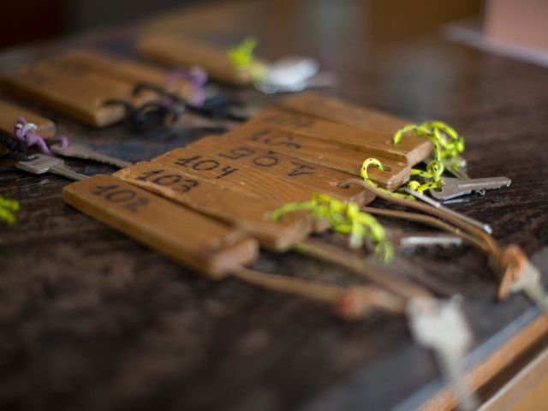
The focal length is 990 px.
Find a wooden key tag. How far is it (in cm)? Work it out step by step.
Position in the image: (222, 204)
Opposite edges: (121, 169), (306, 236)
Apparent size = √((306 - 121)² + (236 - 169)²) = 197 px
Real size ≈ 8.7 cm
Distance from the camera = focal length · real size / apparent size = 990 · 8.7 / 197 = 43.7 cm
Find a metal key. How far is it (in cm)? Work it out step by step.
Position in the image: (449, 211)
Opposite edges: (403, 188), (492, 231)
Apparent size = √((492 - 403)² + (231 - 188)²) = 99 px
Real size ≈ 4.3 cm
Distance from the camera = focal length · real size / apparent size = 990 · 4.3 / 99 = 43.0 cm
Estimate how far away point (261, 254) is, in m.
0.428
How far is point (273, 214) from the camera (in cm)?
42.6
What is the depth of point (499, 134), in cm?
56.0
